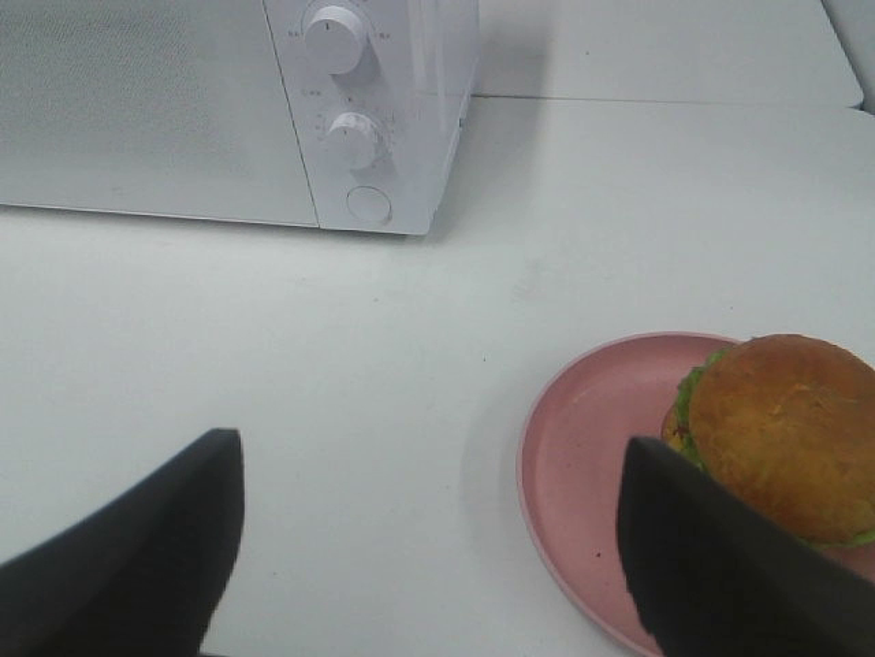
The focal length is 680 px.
Find a round pink plate. Give the pixel, then the depth in mm.
(588, 467), 409 mm
How far away does the burger sit from the point where this was shot? Tell me briefly.
Looking through the camera, the burger is about 316 mm away.
